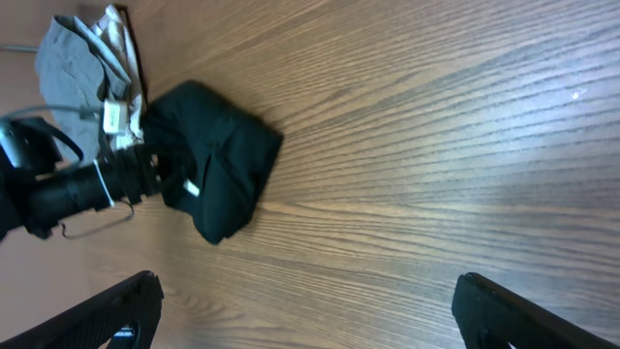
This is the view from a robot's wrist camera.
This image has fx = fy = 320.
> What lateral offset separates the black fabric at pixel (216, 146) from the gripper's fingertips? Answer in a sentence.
The off-center distance of the black fabric at pixel (216, 146) from the gripper centerline is 115 mm to the left.
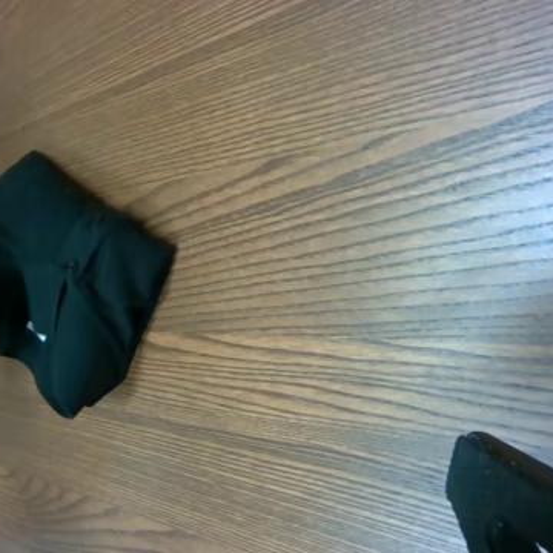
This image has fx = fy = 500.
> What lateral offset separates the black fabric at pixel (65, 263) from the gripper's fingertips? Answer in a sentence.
The off-center distance of the black fabric from the gripper centerline is 124 mm to the left.
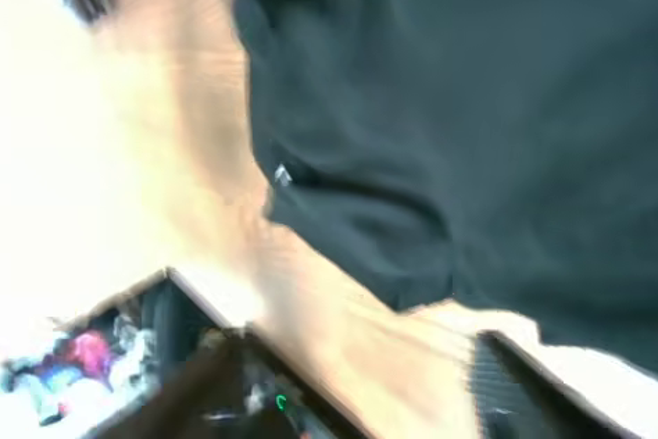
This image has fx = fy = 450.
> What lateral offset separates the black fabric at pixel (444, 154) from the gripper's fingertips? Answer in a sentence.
The off-center distance of the black fabric at pixel (444, 154) from the gripper centerline is 35 mm to the right.
